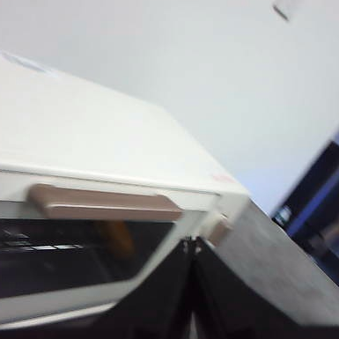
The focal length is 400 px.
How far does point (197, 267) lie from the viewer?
4.21 inches

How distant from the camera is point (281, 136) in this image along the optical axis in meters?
1.376

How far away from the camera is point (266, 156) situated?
4.571ft

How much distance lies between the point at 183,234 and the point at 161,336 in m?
0.362

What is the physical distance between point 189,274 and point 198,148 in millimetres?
400

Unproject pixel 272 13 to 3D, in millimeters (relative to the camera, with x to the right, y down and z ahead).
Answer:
(256, -387, 983)

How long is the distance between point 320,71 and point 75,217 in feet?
3.843

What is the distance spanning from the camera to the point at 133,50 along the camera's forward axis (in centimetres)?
84.3

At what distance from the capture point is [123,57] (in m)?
0.841

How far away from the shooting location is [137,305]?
0.286 ft

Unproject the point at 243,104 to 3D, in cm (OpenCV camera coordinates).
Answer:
(21.7, -18.9, 116.1)

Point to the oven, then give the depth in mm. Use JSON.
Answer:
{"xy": [63, 150], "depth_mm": 300}

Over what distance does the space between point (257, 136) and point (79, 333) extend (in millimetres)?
1282

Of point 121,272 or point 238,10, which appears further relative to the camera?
point 238,10

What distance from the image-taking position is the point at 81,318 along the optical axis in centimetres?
44.5

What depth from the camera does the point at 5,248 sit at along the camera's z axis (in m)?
0.382

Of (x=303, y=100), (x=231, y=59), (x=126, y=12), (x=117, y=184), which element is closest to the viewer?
(x=117, y=184)

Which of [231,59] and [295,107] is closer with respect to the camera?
[231,59]
